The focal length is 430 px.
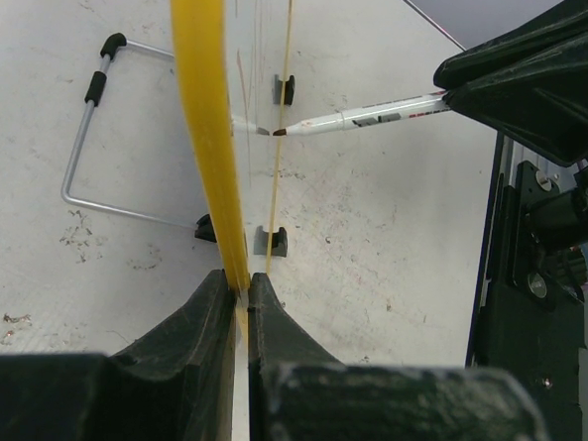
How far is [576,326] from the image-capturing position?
1.699ft

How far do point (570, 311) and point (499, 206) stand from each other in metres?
0.146

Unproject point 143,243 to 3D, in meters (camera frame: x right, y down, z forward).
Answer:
(-0.108, 0.016, 0.300)

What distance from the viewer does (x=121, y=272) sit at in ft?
0.933

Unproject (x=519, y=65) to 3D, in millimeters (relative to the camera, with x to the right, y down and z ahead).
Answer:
(103, -71, 208)

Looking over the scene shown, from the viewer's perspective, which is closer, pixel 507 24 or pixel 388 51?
pixel 388 51

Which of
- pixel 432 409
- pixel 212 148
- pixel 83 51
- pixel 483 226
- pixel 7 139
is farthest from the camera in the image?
pixel 483 226

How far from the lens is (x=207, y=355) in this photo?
0.078 meters

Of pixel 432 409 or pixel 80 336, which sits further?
pixel 80 336

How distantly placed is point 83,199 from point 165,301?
0.092 metres

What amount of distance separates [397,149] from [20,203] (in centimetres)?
36.7

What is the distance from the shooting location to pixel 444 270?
0.449 meters

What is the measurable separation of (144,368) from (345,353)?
305mm

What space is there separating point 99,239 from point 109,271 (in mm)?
24

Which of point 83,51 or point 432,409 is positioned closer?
point 432,409

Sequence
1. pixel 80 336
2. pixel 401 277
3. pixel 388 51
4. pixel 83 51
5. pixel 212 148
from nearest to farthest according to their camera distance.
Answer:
1. pixel 212 148
2. pixel 80 336
3. pixel 83 51
4. pixel 401 277
5. pixel 388 51

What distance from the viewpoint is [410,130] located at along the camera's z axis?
505 millimetres

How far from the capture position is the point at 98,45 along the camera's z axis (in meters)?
0.340

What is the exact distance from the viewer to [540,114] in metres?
0.225

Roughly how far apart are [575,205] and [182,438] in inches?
21.14

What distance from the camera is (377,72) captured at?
1.686ft

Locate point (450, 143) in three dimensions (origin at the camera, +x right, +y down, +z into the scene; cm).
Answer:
(18.6, -9.2, 53.5)

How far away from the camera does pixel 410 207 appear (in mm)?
457
